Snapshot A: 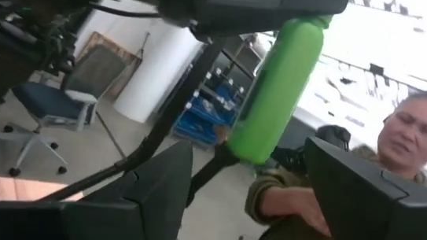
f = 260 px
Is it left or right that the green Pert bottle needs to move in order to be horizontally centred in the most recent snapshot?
Left.
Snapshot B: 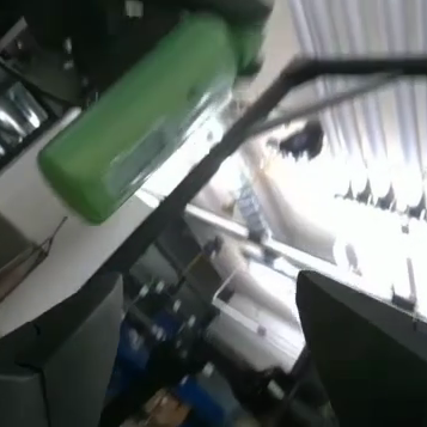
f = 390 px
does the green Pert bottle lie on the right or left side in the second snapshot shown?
Left.
